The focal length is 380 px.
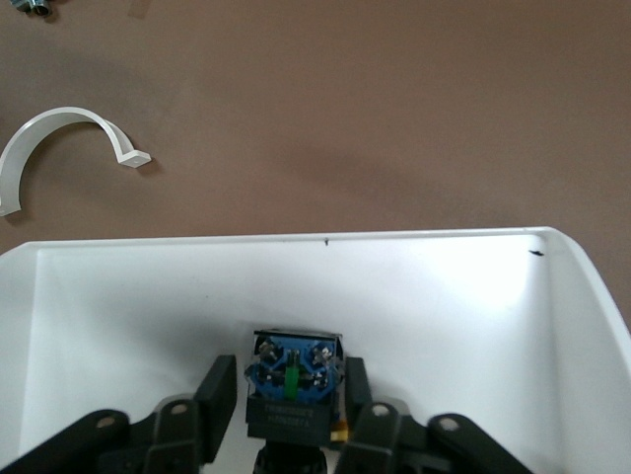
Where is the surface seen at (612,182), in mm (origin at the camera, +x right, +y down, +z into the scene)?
(279, -53, 357)

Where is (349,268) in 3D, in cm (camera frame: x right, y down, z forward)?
(1.4, 1.3, 17.5)

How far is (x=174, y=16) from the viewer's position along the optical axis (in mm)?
450

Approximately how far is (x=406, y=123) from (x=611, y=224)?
21.5cm

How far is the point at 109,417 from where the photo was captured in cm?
11.1

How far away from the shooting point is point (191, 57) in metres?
0.44

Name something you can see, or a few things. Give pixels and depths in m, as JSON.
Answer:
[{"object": "drawer", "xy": [118, 317], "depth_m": 0.194}, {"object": "button", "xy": [291, 380], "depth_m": 0.146}]

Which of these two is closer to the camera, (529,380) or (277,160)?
(529,380)

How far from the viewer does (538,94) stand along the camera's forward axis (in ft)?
1.24

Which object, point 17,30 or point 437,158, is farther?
point 17,30

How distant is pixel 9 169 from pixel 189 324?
0.42 meters

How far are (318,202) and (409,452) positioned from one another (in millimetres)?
310

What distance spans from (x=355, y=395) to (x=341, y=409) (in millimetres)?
32

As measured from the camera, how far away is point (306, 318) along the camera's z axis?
0.572 feet

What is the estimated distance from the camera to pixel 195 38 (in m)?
0.44

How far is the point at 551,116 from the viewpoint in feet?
1.22

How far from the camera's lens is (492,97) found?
38.3 centimetres

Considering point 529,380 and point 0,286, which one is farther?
point 0,286
